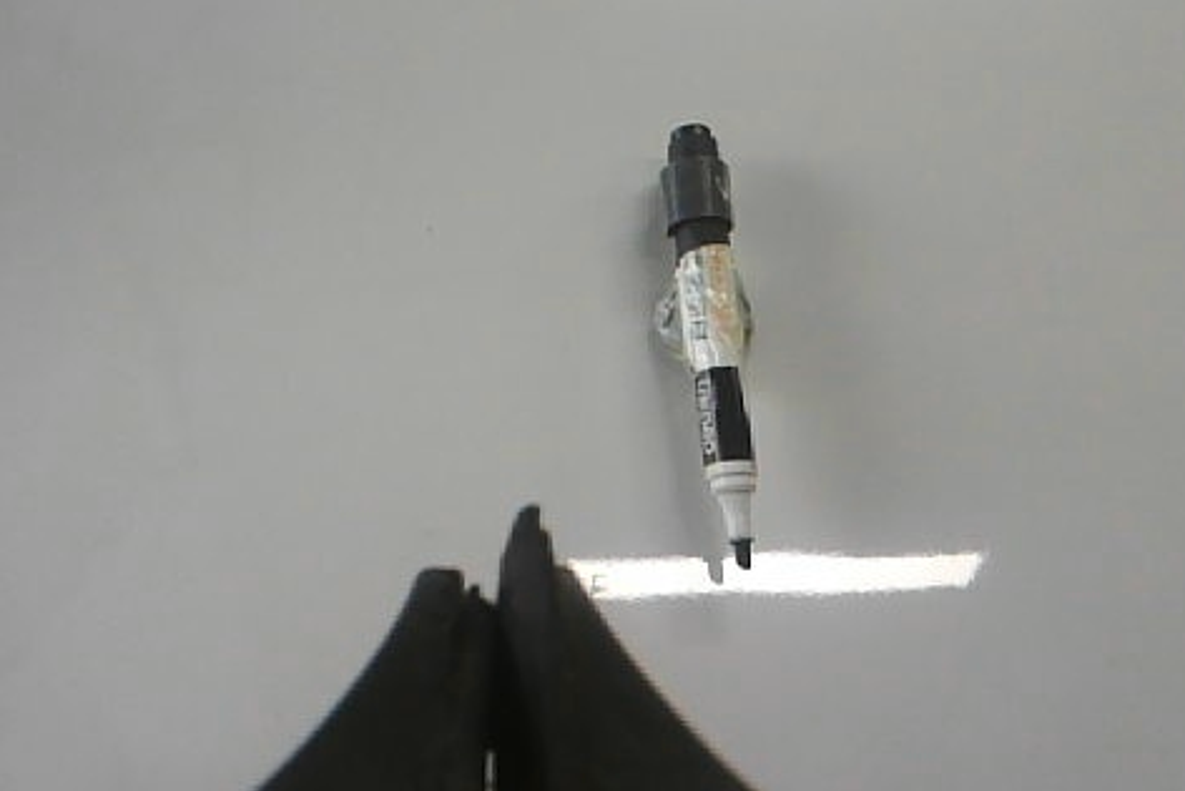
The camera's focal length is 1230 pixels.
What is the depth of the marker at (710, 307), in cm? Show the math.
True size: about 13.2 cm
Edge pixels: (686, 127), (745, 565)
Size in the image = sqrt((745 - 686)^2 + (565 - 127)^2) = 442 px
Distance from the camera = focal length * true size / size in the image = 1230 * 13.2 / 442 = 36.7 cm
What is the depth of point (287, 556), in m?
0.371
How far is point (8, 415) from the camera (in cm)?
38.2
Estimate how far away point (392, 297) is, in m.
0.392
